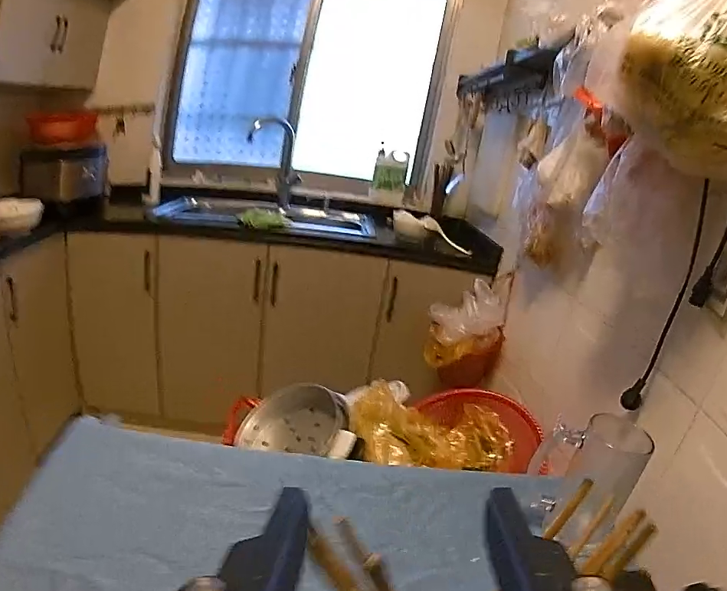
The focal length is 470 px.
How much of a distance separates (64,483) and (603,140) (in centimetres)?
96.3

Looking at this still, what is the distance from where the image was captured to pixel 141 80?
5.621ft

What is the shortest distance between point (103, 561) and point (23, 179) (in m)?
1.471

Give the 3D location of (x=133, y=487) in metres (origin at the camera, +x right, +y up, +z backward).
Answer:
(-0.251, -0.194, -0.431)

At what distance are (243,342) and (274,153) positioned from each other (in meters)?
0.897

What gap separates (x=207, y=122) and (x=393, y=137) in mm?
819

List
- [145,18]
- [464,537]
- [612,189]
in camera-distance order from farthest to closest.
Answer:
[145,18]
[612,189]
[464,537]

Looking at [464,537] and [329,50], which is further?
[329,50]

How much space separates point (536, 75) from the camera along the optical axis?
1194mm

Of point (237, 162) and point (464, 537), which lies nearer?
point (464, 537)

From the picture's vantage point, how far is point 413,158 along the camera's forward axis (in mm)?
1948

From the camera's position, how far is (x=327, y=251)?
1.417m

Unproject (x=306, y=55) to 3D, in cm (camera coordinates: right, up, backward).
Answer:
(-25.1, 103.9, -182.7)

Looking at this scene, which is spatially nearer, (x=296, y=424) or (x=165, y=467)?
(x=165, y=467)

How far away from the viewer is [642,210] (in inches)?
23.75

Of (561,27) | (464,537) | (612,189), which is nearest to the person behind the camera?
(464,537)

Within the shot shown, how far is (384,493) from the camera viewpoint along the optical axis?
1.634 feet

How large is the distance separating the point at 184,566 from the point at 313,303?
3.717 feet

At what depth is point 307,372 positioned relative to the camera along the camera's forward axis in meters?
1.542

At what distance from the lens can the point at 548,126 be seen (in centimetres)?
114.1

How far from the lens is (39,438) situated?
4.074 ft

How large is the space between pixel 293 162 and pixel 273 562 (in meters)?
2.016

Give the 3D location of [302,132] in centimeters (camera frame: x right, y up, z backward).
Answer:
(-26.3, 70.9, -193.7)
